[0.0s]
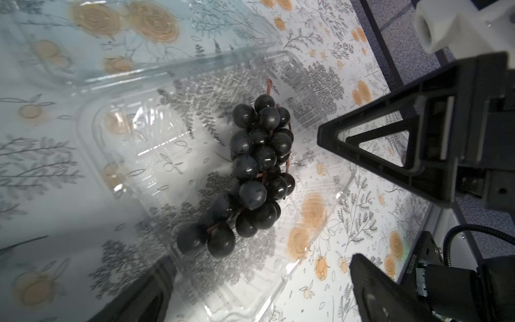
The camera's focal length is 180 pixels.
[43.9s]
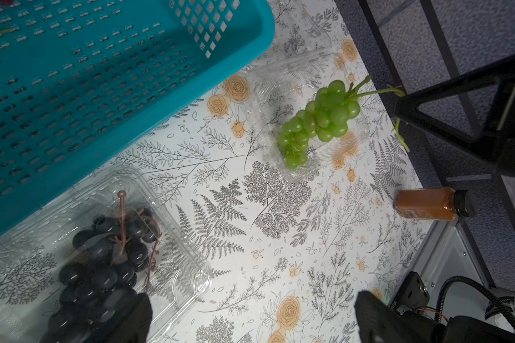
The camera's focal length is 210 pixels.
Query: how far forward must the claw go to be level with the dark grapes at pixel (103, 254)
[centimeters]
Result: The gripper's remaining advance to be level with the dark grapes at pixel (103, 254) is 7.3 cm.
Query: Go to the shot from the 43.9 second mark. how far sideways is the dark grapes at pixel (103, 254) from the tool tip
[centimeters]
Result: Compared with the fingertips, the dark grapes at pixel (103, 254) sits off to the side by 12.6 cm to the left.
